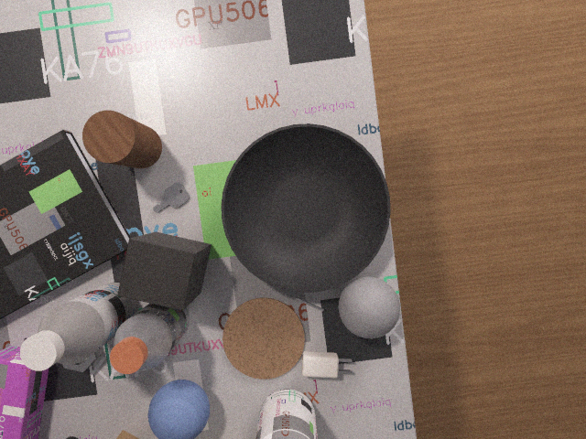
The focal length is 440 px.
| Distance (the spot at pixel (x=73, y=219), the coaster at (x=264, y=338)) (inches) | 10.1 |
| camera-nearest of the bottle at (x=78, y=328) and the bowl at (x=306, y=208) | bottle |
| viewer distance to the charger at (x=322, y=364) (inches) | 19.8 |
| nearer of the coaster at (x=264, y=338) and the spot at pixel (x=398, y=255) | coaster at (x=264, y=338) |
